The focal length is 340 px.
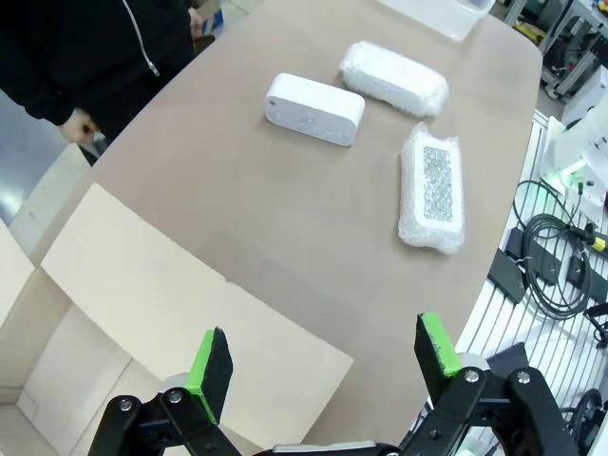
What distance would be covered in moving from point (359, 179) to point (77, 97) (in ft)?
1.769

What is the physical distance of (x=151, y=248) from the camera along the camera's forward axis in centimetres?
32.1

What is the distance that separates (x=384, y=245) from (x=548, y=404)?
397 mm

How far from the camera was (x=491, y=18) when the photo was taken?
67.5 cm

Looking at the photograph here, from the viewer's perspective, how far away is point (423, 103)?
48.9 centimetres

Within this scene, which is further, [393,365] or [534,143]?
[534,143]

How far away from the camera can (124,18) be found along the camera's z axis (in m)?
0.426

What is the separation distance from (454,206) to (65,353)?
584mm

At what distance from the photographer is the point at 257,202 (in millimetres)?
463

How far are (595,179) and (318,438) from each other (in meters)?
0.829

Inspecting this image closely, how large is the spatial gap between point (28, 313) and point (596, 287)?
108.5 cm

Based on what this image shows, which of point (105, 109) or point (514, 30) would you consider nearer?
point (105, 109)

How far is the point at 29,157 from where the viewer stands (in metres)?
1.404

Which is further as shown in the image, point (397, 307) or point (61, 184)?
point (61, 184)

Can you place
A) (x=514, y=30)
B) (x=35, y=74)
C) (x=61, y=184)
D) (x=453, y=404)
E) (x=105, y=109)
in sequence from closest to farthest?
1. (x=453, y=404)
2. (x=35, y=74)
3. (x=105, y=109)
4. (x=514, y=30)
5. (x=61, y=184)

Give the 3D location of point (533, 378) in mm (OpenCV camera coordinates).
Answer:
(68, 41, 83)

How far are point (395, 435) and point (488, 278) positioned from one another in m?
0.370

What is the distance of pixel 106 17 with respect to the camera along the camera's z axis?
0.398 m

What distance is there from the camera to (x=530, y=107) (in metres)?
0.584

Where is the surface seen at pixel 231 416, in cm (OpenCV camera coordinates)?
(-7.3, 16.1, 28.5)

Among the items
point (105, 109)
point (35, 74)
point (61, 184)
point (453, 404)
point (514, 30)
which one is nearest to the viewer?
point (453, 404)

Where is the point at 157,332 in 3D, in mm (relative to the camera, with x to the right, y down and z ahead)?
(-147, 86, 301)

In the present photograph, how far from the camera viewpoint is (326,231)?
46.2 cm
